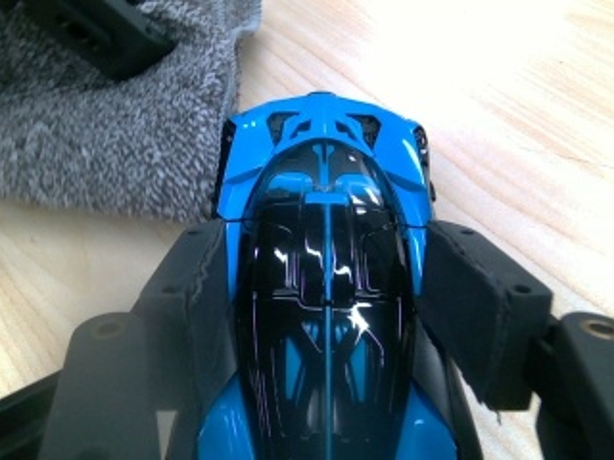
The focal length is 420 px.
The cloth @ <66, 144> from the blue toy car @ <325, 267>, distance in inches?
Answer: 4
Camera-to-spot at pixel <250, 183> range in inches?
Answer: 4
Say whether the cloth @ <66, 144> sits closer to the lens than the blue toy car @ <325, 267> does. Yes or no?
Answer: No.
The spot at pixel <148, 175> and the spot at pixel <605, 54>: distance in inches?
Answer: 8
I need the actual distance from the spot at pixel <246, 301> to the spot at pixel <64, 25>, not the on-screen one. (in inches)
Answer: 4
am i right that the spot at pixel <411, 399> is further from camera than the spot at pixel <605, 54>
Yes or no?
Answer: No.
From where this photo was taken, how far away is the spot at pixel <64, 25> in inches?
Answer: 5
